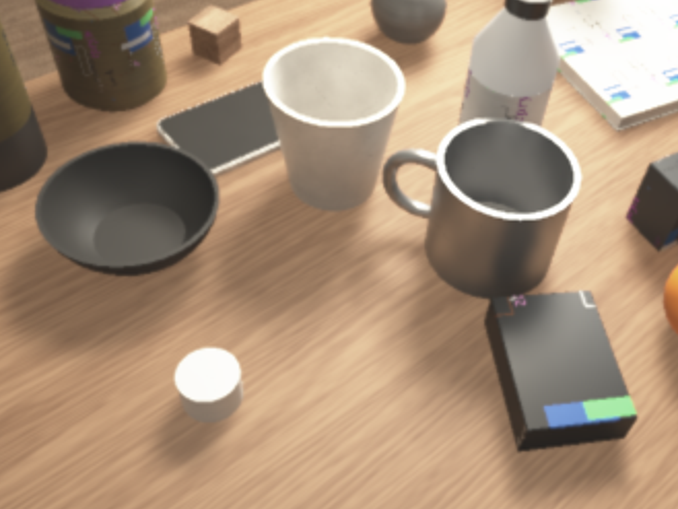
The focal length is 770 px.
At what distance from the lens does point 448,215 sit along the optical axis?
480mm

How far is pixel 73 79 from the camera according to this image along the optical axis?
59.9 centimetres

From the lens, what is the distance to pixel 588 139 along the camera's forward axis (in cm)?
62.1

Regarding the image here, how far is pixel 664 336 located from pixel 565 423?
0.124 meters

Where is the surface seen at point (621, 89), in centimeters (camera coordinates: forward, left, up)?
(64.0, -24.5, 14.4)

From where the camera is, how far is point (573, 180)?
0.477 metres

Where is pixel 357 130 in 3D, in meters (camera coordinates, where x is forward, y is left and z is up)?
(0.490, -0.013, 0.078)

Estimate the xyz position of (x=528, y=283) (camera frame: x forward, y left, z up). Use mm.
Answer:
(507, -129, -19)

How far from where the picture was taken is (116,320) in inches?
19.64

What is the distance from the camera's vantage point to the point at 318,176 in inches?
20.85

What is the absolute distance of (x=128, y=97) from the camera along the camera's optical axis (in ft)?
2.000

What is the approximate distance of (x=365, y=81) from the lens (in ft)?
1.808

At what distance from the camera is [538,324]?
0.465 m

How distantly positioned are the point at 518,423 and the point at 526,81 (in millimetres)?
224
